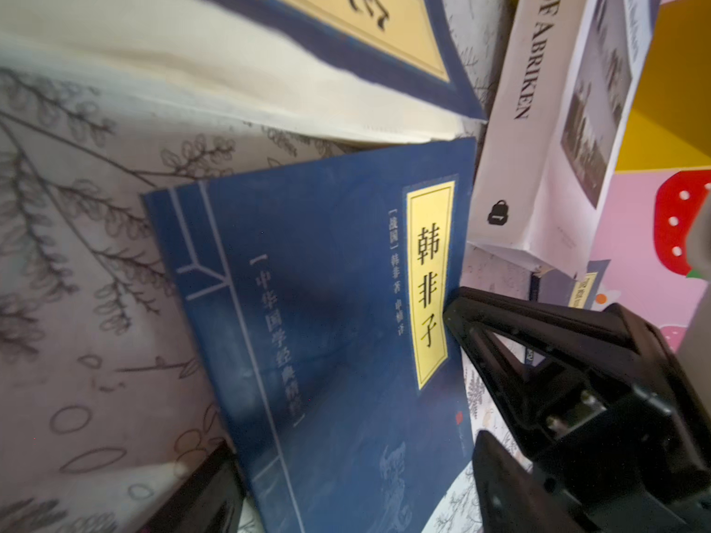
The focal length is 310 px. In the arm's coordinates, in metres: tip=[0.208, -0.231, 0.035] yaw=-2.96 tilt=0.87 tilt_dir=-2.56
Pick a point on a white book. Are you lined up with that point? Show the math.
White book: pixel (585, 19)
Spot straight below the gripper: (317, 422)
Gap right in the picture: about 0.150 m
Gap up in the picture: about 0.159 m
Picture right, in the arm's axes = (cos(yaw), sin(yaw)) = (cos(-2.96), sin(-2.96)) = (-0.984, -0.181)
Picture up, in the arm's axes = (-sin(yaw), cos(yaw)) = (0.181, -0.984)
Move = gap right * picture right + gap up * picture up = 0.150 * (-0.984, -0.181) + 0.159 * (0.181, -0.984) = (-0.119, -0.184) m
Target = tip + move = (0.208, -0.231) + (-0.119, -0.184) = (0.089, -0.415) m
Length of the move = sqrt((-0.119)^2 + (-0.184)^2) = 0.219 m
Lined up (within 0.02 m)? 0.219 >= 0.02, so no
